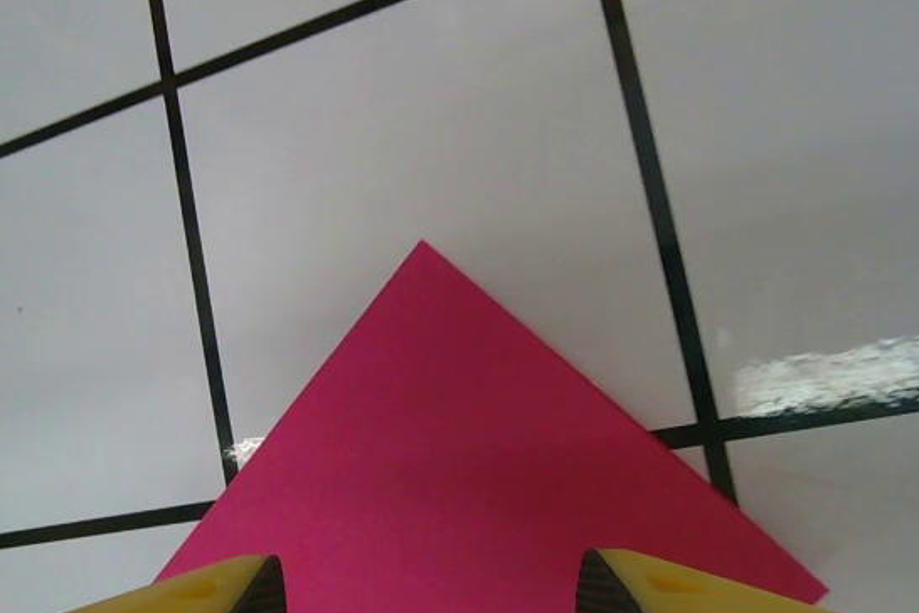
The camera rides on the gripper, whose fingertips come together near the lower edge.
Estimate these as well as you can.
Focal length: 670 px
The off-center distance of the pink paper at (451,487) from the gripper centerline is 0.5 centimetres right.
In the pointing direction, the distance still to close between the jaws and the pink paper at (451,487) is 3.8 centimetres.
